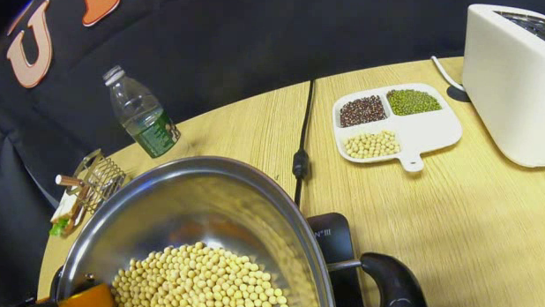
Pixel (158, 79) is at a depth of 511 millimeters.
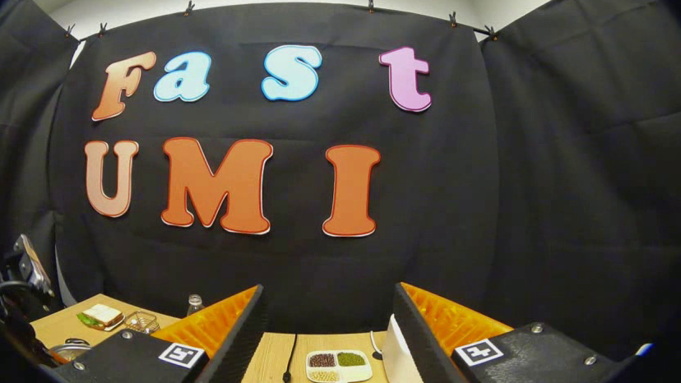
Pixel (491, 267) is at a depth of 717 millimeters.
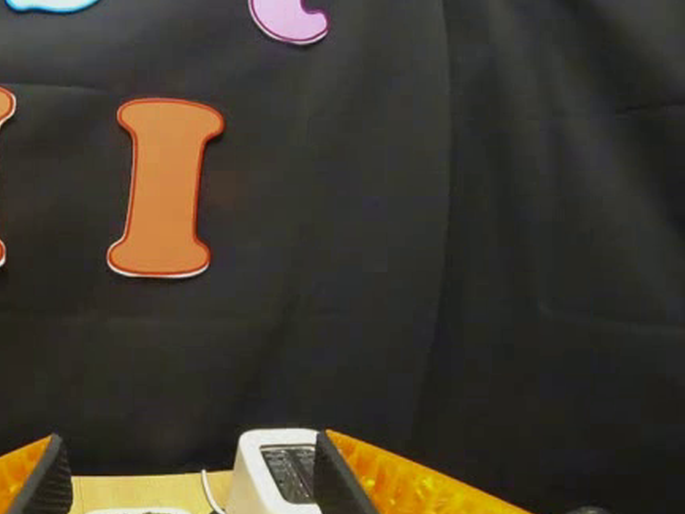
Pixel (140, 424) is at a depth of 641 millimeters.
